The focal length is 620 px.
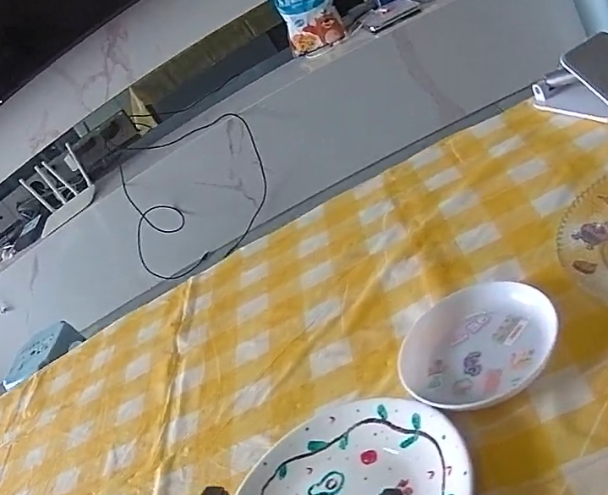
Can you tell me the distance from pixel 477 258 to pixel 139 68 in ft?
4.92

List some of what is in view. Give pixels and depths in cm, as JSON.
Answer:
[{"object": "small white bowl", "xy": [479, 345], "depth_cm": 35.1}]

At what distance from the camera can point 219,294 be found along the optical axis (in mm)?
580

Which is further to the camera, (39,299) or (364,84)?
(39,299)

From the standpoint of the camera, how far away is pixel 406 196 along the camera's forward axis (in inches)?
21.48

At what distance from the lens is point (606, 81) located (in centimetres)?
45.4

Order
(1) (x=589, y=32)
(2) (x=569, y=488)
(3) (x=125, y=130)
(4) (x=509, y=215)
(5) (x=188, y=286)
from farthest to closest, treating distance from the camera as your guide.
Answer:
(3) (x=125, y=130) → (1) (x=589, y=32) → (5) (x=188, y=286) → (4) (x=509, y=215) → (2) (x=569, y=488)

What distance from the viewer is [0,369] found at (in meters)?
1.79

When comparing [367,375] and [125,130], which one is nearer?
[367,375]

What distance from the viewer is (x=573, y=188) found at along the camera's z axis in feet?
1.41

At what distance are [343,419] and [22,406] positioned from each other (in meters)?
0.44

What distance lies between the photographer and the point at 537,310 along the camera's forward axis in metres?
0.34

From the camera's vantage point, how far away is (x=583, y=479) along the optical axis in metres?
0.25

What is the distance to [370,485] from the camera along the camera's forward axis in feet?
1.00

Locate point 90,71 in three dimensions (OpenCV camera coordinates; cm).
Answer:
(-59.8, -51.5, 169.1)

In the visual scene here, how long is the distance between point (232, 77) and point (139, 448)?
148.0 centimetres

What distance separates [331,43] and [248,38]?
0.849 feet

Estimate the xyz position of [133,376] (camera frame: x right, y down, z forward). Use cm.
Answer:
(-15.2, 11.2, 54.3)
